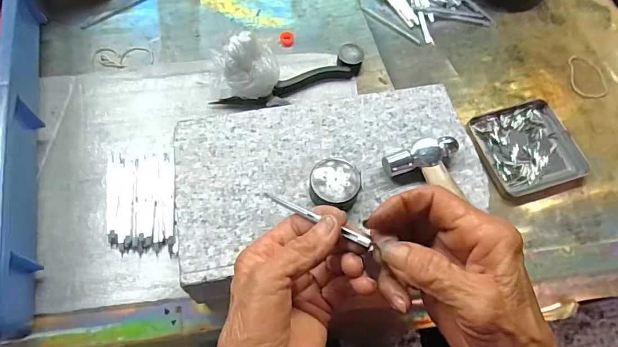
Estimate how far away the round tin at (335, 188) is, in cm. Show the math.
Edges: (308, 184), (361, 184)
Real span parallel to the image plane ≈ 4.1 cm
Span in pixels = 361 - 308 = 53 px
Focal length ≈ 410 px
Distance from the camera = focal length × real span / span in pixels = 410 × 4.1 / 53 = 31.7 cm
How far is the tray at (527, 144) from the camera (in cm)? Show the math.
Edges: (485, 169), (573, 139)
Real span parallel to the image plane ≈ 9.9 cm
Span in pixels = √((573 - 485)² + (169 - 139)²) = 93 px
Distance from the camera = focal length × real span / span in pixels = 410 × 9.9 / 93 = 43.6 cm
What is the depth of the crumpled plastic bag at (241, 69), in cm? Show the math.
Edges: (213, 64), (278, 64)
Real span parallel to the image plane ≈ 6.8 cm
Span in pixels = 278 - 213 = 65 px
Distance from the camera = focal length × real span / span in pixels = 410 × 6.8 / 65 = 42.9 cm
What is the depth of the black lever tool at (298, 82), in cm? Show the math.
Edges: (221, 105), (358, 46)
Real span parallel to the image plane ≈ 16.6 cm
Span in pixels = √((358 - 221)² + (105 - 46)²) = 149 px
Distance from the camera = focal length × real span / span in pixels = 410 × 16.6 / 149 = 45.7 cm
